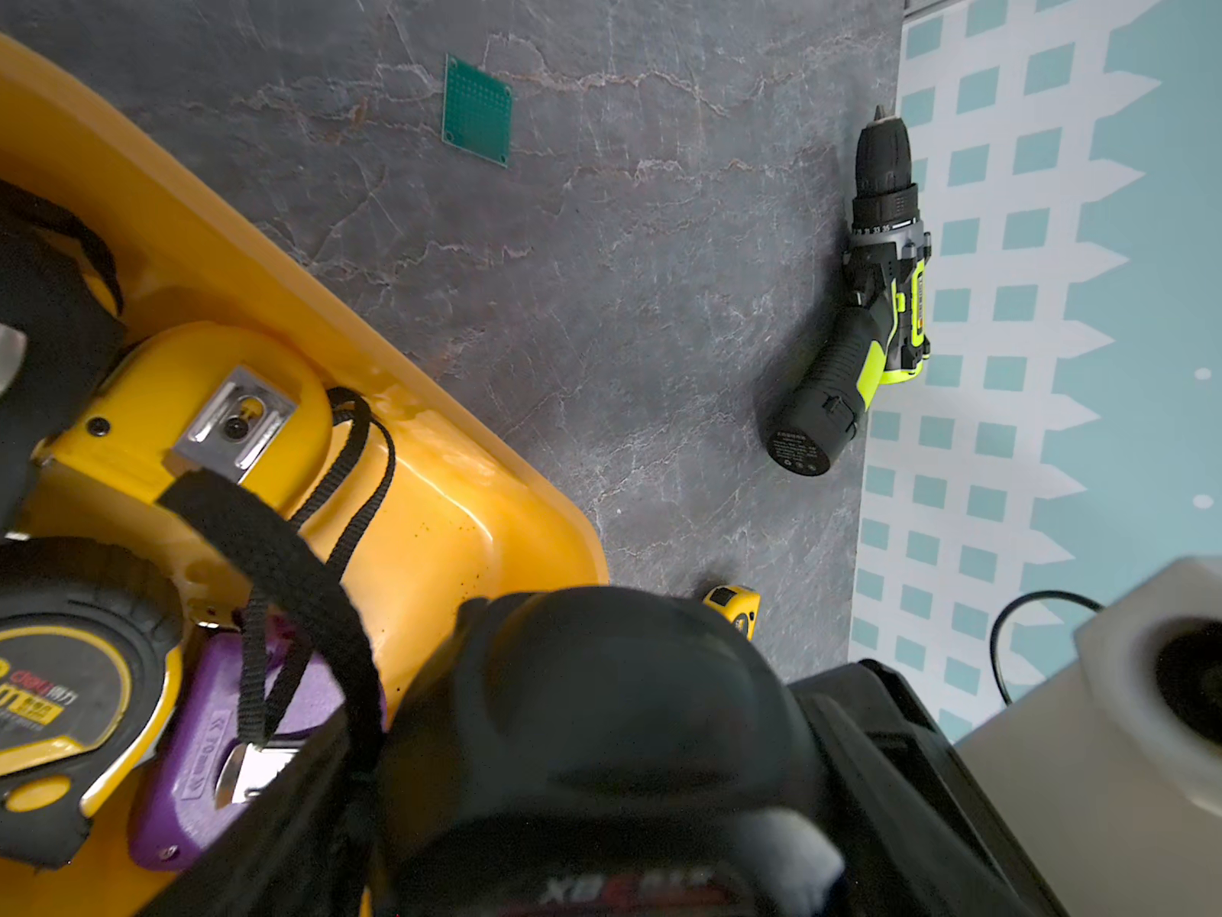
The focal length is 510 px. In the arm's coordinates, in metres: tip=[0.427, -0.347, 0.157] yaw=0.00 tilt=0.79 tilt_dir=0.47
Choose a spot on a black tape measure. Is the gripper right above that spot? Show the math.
Black tape measure: at (8, 689)
Where the gripper would land: (346, 558)
Gap right in the image ~ -0.083 m
Gap up in the image ~ -0.005 m
Image right, in the arm's axes = (cos(yaw), sin(yaw)) = (cos(0.00), sin(0.00)) = (1.000, 0.000)
Image up, in the arm's axes = (-sin(yaw), cos(yaw)) = (0.000, 1.000)
Move = gap right * image right + gap up * image up = -0.083 * (1.000, 0.000) + (-0.005) * (0.000, 1.000) = (-0.083, -0.005) m
Target = tip + move = (0.427, -0.347) + (-0.083, -0.005) = (0.344, -0.352) m
Distance to move = sqrt((-0.083)**2 + (-0.005)**2) = 0.083 m
Lined up (within 0.02 m)? 0.083 >= 0.02, so no
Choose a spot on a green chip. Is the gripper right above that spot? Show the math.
Green chip: at (476, 97)
Where the gripper would land: (346, 558)
Gap right in the image ~ 0.063 m
Gap up in the image ~ 0.167 m
Image right, in the arm's axes = (cos(yaw), sin(yaw)) = (cos(0.00), sin(0.00)) = (1.000, 0.000)
Image up, in the arm's axes = (-sin(yaw), cos(yaw)) = (0.000, 1.000)
Move = gap right * image right + gap up * image up = 0.063 * (1.000, 0.000) + 0.167 * (0.000, 1.000) = (0.063, 0.167) m
Target = tip + move = (0.427, -0.347) + (0.063, 0.167) = (0.490, -0.180) m
Distance to move = sqrt(0.063**2 + 0.167**2) = 0.178 m
Lined up (within 0.02 m)? 0.178 >= 0.02, so no
